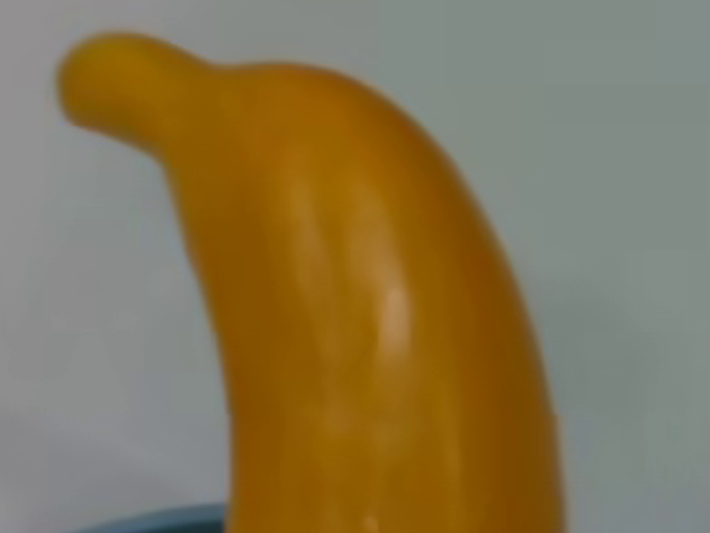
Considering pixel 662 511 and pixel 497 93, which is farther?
pixel 497 93

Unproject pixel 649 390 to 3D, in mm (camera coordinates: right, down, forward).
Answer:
(60, 25, 318)

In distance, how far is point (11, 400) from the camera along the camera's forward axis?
344 millimetres

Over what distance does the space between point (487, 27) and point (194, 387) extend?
131 mm

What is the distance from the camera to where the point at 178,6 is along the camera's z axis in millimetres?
432

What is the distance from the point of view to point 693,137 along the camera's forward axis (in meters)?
0.365

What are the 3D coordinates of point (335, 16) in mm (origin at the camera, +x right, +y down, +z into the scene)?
(-5, -67, 418)

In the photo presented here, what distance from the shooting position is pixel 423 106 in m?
0.388

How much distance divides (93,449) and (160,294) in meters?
0.043

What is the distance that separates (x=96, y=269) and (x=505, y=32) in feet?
0.400

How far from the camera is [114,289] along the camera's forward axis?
1.187ft

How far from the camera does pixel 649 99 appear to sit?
1.236ft

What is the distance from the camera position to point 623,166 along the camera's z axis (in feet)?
1.189

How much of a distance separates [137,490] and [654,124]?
14.9 centimetres

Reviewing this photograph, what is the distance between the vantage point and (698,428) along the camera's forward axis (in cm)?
31.0

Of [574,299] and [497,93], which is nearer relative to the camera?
[574,299]
